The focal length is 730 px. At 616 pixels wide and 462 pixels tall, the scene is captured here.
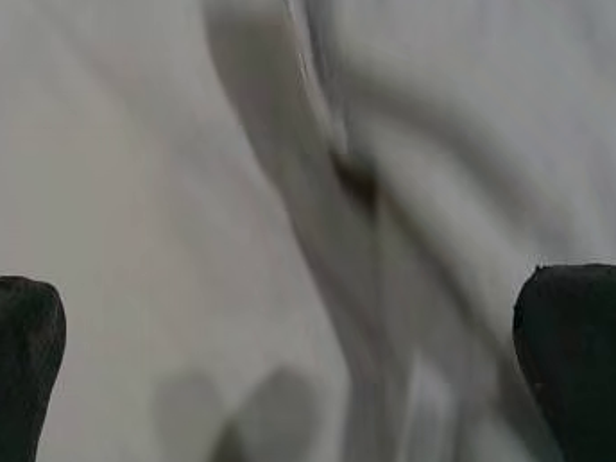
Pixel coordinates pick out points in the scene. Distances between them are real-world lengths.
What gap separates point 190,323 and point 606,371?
88 millimetres

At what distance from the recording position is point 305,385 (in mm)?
154

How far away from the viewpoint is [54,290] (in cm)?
10.2

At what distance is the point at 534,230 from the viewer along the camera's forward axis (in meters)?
0.155

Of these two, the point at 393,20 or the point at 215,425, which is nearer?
the point at 215,425

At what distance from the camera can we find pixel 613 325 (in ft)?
0.282

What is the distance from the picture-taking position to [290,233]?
0.530 feet

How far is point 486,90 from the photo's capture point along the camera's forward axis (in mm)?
167

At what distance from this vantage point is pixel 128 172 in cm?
15.7

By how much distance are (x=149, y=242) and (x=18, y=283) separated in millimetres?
61

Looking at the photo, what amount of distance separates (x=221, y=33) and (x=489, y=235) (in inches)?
3.02

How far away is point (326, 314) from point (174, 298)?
0.109 ft

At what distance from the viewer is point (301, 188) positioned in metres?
0.164

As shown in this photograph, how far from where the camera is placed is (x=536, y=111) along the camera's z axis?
16.5 cm

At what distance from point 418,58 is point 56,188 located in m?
0.086

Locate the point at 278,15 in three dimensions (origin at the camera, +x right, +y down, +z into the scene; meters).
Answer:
(-0.007, -0.051, 0.174)

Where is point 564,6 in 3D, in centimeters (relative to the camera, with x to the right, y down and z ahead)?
(6.4, -5.6, 18.9)

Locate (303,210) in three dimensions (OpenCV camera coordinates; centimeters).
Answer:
(-0.1, -0.4, 16.3)
